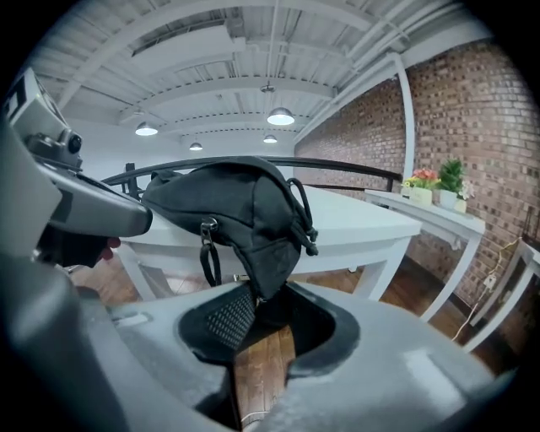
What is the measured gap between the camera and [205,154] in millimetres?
5287

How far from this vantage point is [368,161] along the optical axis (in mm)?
1666

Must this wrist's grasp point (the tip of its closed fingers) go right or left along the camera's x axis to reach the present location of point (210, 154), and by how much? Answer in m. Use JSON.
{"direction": "left", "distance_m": 2.849}

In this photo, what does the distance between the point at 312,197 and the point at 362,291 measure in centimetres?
29.8

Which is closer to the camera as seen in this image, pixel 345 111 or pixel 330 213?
pixel 330 213

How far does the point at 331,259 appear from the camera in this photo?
175 millimetres

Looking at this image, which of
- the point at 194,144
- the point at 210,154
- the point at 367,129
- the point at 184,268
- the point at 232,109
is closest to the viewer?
the point at 184,268

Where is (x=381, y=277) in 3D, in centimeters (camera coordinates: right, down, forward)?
(23.0, 12.4, 20.5)

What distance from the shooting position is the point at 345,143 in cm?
216.8

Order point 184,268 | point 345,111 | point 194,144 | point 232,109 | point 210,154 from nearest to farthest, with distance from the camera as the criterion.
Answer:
1. point 184,268
2. point 345,111
3. point 232,109
4. point 194,144
5. point 210,154

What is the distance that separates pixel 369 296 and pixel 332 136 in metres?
3.386

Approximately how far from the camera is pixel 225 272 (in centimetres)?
15.3

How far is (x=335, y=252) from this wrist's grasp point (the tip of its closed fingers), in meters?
0.118

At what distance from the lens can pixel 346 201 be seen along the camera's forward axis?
34.7 centimetres

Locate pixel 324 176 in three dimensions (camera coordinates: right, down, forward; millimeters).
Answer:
(1402, -1093, 3184)

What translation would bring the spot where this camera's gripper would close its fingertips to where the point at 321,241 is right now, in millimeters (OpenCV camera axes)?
(70, -23, 48)

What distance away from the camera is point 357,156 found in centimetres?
190.3

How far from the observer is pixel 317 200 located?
1.120 feet

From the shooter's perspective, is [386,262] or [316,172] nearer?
[386,262]

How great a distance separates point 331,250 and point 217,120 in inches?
206.49

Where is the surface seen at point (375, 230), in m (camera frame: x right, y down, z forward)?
(0.150, 0.019, 0.157)

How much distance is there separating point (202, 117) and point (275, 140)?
2.768 metres

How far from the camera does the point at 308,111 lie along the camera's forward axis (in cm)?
340.5

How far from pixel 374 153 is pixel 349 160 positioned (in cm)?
62.5

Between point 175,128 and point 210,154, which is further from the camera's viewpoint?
point 210,154

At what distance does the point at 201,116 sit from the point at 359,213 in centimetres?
547.4

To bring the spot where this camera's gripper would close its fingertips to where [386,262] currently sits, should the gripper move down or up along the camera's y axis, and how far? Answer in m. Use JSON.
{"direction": "down", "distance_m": 0.035}
